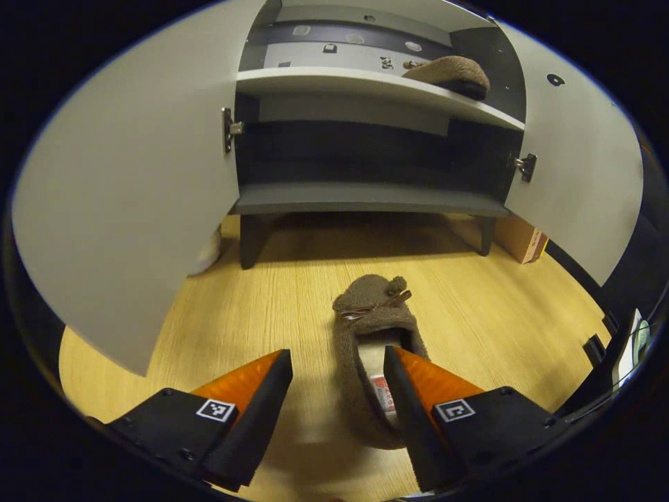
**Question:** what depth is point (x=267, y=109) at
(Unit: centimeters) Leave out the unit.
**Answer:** 37.7

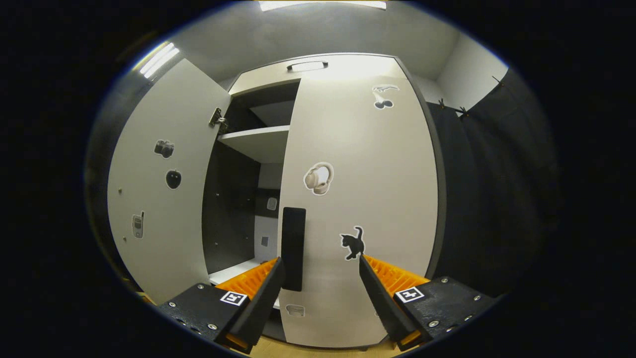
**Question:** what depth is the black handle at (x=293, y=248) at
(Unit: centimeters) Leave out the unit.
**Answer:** 19.4

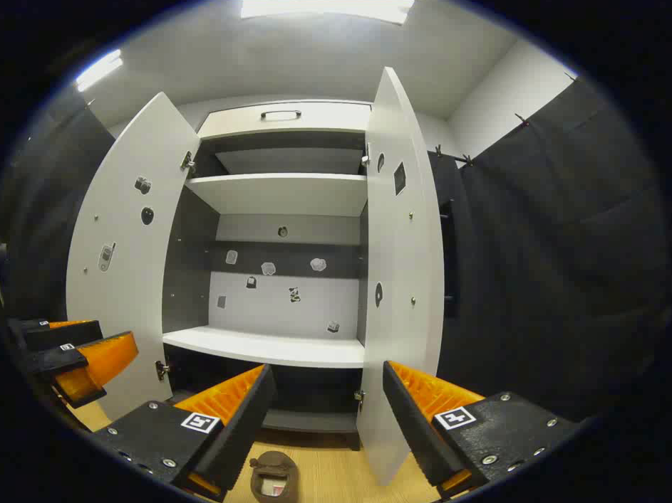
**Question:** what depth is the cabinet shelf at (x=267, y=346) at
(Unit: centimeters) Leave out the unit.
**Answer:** 46.0

